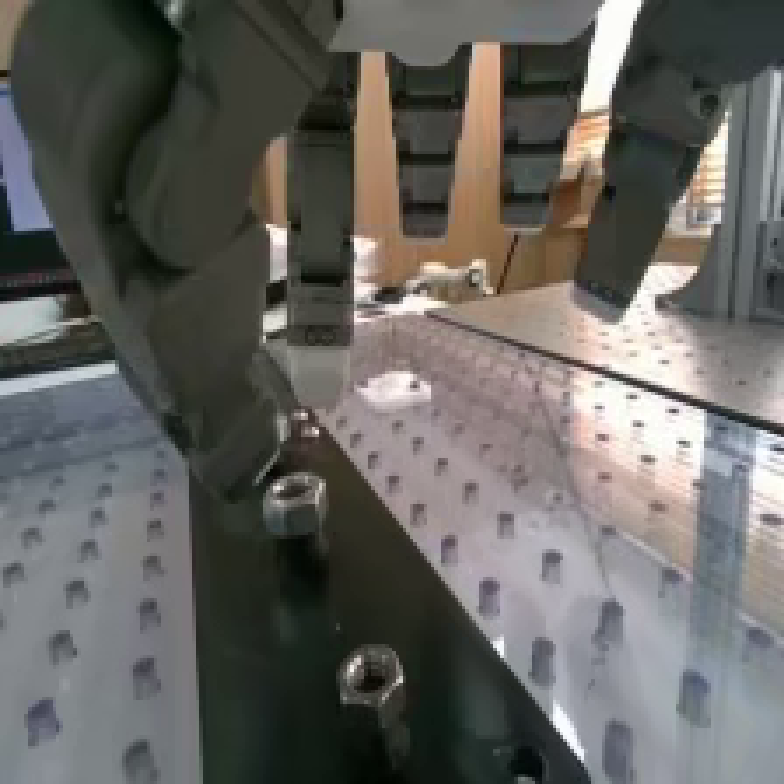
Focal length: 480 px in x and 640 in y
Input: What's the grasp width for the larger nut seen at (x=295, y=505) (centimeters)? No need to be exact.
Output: 2
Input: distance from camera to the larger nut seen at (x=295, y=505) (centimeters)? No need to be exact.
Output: 15
